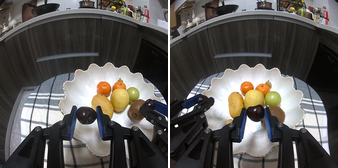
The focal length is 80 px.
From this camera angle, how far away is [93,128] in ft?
0.56

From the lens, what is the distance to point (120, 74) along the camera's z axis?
269mm

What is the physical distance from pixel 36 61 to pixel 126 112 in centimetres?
78.9

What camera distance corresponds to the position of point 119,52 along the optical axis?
645 mm

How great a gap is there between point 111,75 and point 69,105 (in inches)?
7.19

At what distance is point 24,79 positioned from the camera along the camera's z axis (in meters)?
0.76

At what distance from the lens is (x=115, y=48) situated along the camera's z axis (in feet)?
2.05

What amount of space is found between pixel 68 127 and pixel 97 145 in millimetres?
100

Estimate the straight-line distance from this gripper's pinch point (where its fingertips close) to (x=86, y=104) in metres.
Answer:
0.10

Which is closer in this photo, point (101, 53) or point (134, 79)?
point (134, 79)

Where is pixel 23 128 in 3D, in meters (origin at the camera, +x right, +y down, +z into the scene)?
(-0.185, 0.132, 0.160)

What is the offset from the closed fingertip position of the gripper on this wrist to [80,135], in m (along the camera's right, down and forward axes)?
(-0.011, 0.059, 0.003)

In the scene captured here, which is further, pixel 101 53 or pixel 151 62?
pixel 101 53

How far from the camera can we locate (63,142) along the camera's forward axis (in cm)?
15.0

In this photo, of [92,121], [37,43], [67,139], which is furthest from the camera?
[37,43]

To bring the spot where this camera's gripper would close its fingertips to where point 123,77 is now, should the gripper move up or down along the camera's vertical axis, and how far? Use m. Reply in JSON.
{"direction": "up", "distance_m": 0.068}

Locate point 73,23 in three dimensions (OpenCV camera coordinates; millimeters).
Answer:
(-80, -454, 461)

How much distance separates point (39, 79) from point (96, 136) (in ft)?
2.77

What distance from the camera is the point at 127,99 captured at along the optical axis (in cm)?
17.9

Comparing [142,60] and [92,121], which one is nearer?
[92,121]

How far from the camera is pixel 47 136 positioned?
0.201 ft

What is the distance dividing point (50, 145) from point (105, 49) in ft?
2.34

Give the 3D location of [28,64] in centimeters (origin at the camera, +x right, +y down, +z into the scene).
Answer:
(-55.6, -20.3, 64.1)

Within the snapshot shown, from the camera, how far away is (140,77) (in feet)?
0.75

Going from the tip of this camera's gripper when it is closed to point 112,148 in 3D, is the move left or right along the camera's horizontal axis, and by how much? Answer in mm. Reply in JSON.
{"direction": "right", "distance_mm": 19}

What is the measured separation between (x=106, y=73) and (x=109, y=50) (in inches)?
18.46

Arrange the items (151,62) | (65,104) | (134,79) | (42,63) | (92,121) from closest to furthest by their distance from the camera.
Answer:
(92,121)
(65,104)
(134,79)
(151,62)
(42,63)
